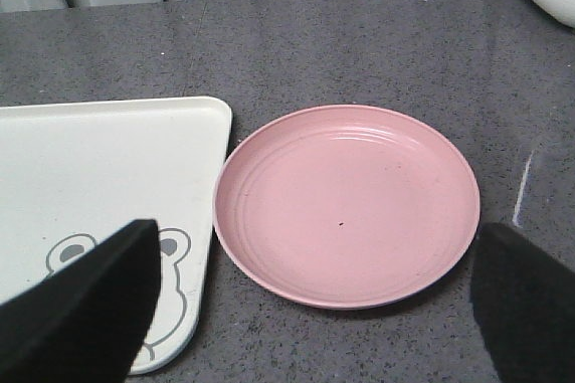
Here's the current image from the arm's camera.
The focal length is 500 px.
Relative to my fingers, the pink plate is on my right.
The remaining forward travel before the fingers are even with the pink plate is 24 cm.
